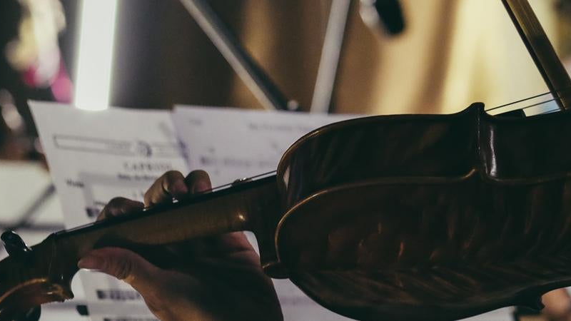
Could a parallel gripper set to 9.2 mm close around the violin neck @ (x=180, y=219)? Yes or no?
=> No
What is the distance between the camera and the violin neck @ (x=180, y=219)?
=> Approx. 556 mm
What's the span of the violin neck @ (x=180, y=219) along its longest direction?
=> Approx. 130 mm
